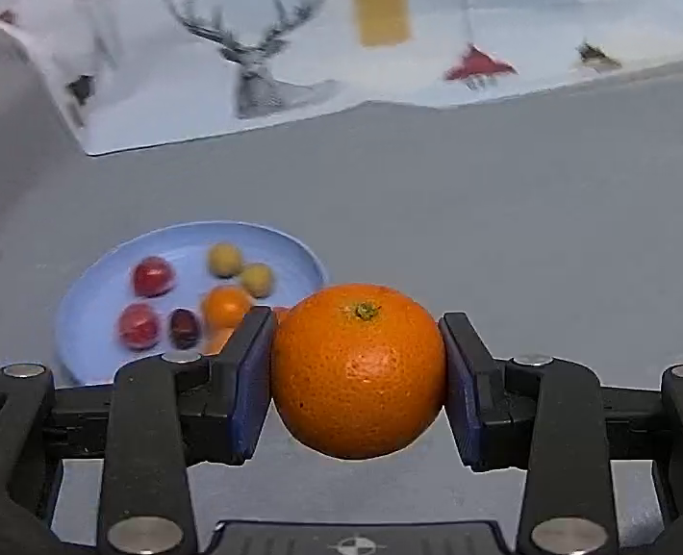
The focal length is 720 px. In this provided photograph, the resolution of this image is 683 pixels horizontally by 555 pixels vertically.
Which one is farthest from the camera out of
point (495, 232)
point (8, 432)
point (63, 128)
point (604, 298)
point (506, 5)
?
point (506, 5)

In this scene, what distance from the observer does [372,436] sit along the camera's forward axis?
0.12 m

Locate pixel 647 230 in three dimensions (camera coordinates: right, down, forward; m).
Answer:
(0.241, -0.032, 0.533)

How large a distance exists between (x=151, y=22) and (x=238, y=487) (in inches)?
22.89

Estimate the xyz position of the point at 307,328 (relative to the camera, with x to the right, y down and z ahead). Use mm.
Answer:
(-6, 9, 124)

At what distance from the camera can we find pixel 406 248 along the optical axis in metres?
0.56

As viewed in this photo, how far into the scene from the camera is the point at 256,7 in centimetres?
80.0

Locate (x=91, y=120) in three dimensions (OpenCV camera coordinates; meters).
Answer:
(-0.283, -0.170, 0.766)

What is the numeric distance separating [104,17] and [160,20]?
68 millimetres

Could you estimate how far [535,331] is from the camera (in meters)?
0.47

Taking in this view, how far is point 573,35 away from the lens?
2.539 ft

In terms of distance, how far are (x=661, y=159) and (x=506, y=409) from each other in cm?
58.2

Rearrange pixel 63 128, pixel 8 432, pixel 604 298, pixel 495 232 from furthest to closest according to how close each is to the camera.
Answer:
1. pixel 63 128
2. pixel 495 232
3. pixel 604 298
4. pixel 8 432

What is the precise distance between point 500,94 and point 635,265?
0.30 meters

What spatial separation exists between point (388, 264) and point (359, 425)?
17.27 inches

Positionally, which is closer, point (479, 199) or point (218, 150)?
point (479, 199)

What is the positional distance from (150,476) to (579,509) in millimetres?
43

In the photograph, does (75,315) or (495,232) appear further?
(495,232)

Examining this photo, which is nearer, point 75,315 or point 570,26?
point 75,315

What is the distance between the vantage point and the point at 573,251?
20.97 inches

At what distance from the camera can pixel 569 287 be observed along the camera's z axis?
19.76 inches

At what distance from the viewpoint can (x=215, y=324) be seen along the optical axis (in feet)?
1.60

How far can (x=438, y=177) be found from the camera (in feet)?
2.08
